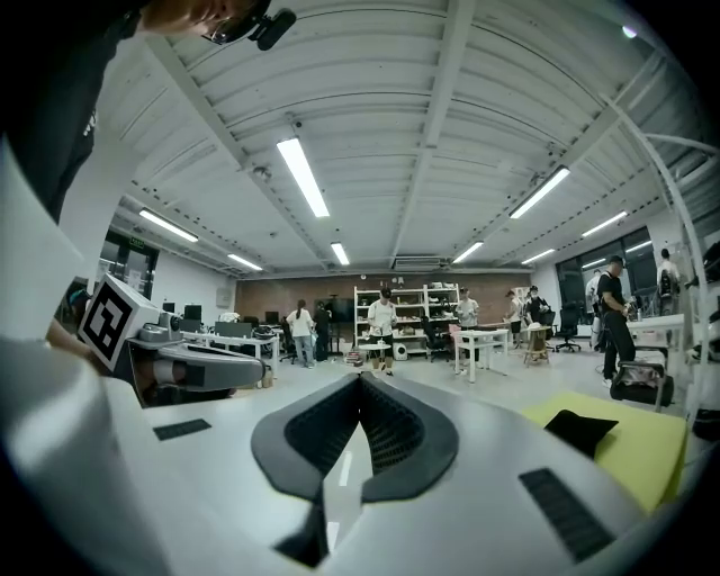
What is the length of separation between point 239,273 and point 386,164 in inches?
203.53

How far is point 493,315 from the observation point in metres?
4.53

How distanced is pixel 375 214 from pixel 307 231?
4.689ft

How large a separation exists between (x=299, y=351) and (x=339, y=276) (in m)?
2.42

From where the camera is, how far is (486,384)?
2072 mm

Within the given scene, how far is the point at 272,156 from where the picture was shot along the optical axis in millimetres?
1549

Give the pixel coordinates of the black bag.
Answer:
[581, 430]

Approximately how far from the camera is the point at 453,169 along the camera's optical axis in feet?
5.84

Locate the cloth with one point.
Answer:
(647, 450)

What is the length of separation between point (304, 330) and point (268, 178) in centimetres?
304.9

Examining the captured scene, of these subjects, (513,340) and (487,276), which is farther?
(487,276)

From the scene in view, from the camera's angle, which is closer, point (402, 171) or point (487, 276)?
point (402, 171)

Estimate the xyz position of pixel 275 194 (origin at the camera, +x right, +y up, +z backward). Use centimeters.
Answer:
(-128.1, 142.3, -216.9)

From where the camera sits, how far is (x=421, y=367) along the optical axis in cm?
338.5

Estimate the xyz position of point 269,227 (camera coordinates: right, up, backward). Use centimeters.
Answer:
(-182.5, 123.5, -302.6)

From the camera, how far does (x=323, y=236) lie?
3.61 metres

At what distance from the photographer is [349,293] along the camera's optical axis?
4.95 meters

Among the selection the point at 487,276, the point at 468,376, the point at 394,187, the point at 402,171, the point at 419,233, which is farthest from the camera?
the point at 487,276

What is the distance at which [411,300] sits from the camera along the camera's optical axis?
191.77 inches
